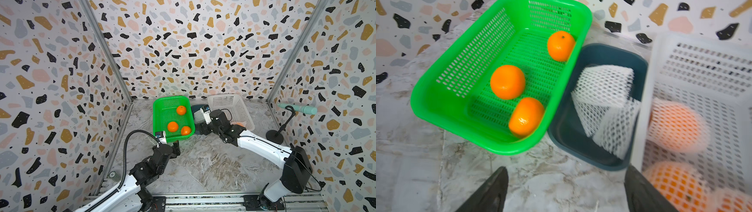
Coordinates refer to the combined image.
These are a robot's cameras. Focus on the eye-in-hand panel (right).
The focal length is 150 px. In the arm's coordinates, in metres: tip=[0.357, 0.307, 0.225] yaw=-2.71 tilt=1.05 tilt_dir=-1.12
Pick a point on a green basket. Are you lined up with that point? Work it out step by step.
Green basket: pixel (441, 115)
Going straight down, the gripper lands at: (571, 187)
Gap right in the image ≈ -0.224 m
Gap up in the image ≈ 0.095 m
Image right, in the arm's axes = (cos(yaw), sin(yaw)) = (cos(-2.71), sin(-2.71)) = (-0.908, -0.418)
Image up, in the arm's axes = (-sin(yaw), cos(yaw)) = (0.418, -0.908)
Move = gap right * image right + gap up * image up = -0.224 * (-0.908, -0.418) + 0.095 * (0.418, -0.908) = (0.243, 0.007) m
Target = tip + move = (0.357, 0.307) + (0.243, 0.007) = (0.600, 0.314) m
Length of the move = sqrt(0.243^2 + 0.007^2) = 0.243 m
Lined up (within 0.02 m)? 0.243 >= 0.02, so no
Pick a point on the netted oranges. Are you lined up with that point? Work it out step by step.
Netted oranges: pixel (676, 127)
Going straight down, the gripper lands at: (571, 187)
Gap right in the image ≈ 0.176 m
Gap up in the image ≈ 0.079 m
Image right, in the arm's axes = (cos(yaw), sin(yaw)) = (cos(-2.71), sin(-2.71)) = (-0.908, -0.418)
Image up, in the arm's axes = (-sin(yaw), cos(yaw)) = (0.418, -0.908)
Move = gap right * image right + gap up * image up = 0.176 * (-0.908, -0.418) + 0.079 * (0.418, -0.908) = (-0.127, -0.145) m
Target = tip + move = (0.357, 0.307) + (-0.127, -0.145) = (0.230, 0.162) m
Length of the move = sqrt((-0.127)^2 + (-0.145)^2) = 0.193 m
Lined up (within 0.02 m)? 0.193 >= 0.02, so no
